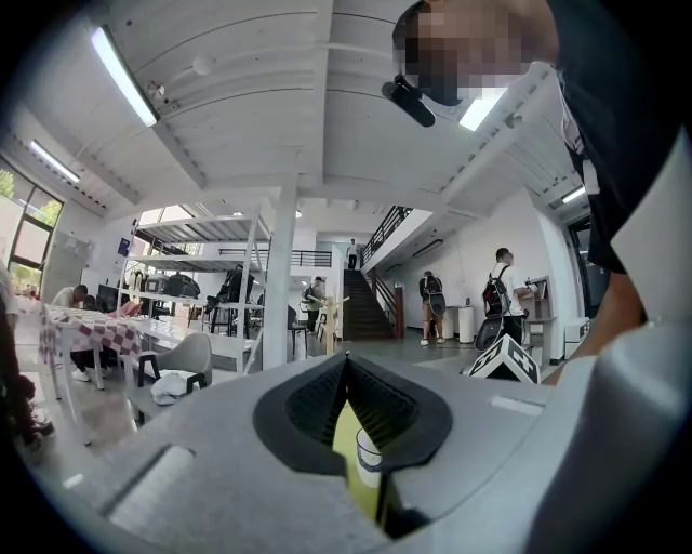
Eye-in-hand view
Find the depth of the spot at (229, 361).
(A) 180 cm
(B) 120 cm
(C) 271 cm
(A)

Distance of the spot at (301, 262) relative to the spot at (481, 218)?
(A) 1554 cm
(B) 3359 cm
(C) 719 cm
(C)

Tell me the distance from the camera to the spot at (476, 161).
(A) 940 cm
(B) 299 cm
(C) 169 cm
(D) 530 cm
(C)

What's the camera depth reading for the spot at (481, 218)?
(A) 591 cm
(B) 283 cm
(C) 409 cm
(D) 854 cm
(B)

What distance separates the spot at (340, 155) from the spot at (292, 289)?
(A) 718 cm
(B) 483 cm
(A)

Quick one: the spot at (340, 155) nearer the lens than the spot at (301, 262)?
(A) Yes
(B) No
(A)

